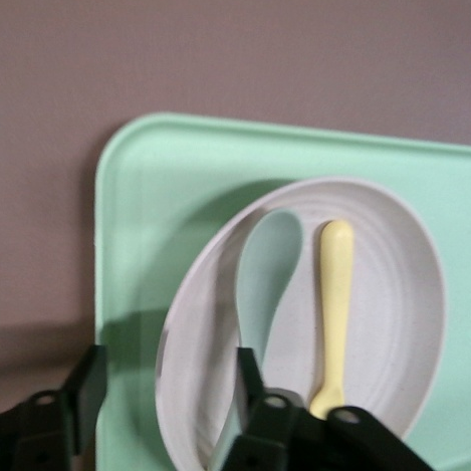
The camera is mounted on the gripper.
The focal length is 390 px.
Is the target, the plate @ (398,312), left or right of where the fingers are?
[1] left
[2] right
2
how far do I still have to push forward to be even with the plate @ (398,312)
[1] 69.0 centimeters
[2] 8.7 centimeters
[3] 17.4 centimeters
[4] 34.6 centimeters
2
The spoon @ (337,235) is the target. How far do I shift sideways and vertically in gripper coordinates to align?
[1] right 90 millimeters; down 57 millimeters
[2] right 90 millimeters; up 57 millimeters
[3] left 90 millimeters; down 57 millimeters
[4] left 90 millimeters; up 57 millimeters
2
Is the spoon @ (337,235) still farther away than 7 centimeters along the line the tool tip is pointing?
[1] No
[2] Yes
1
